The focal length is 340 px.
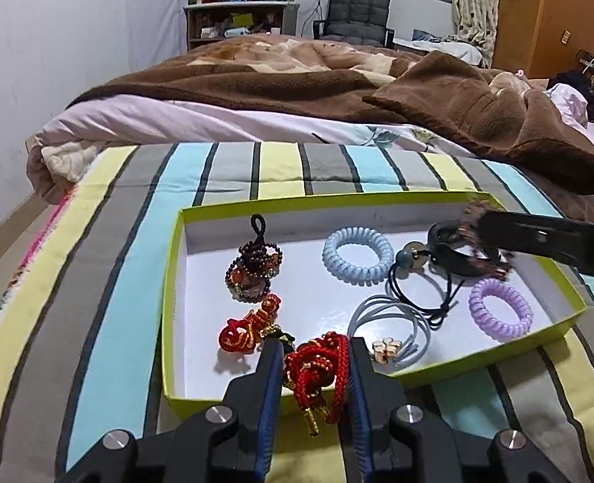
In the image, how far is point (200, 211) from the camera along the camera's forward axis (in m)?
0.25

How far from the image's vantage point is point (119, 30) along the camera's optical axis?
135.7 cm

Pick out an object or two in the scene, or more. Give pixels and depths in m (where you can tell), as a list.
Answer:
- striped bedspread [106, 300]: 0.212 m
- lilac coiled hair tie [500, 309]

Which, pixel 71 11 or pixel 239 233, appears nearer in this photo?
pixel 239 233

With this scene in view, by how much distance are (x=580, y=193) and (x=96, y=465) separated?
0.77 m

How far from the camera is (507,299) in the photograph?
8.87 inches

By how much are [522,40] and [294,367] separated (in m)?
2.33

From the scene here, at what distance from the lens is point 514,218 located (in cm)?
13.9

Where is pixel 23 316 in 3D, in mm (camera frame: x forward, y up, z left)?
(189, -51, 203)

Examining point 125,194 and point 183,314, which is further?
point 125,194

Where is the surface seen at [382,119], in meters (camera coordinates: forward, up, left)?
(0.609, 0.232, -0.160)

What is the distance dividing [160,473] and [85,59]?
173.1cm

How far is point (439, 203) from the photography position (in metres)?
0.29

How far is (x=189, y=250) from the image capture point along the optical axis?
0.830ft

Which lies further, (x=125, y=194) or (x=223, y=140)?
(x=223, y=140)

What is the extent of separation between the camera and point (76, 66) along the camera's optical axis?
1.16 metres

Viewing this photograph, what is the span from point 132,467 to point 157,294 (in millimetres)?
171

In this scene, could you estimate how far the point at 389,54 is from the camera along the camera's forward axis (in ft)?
4.17
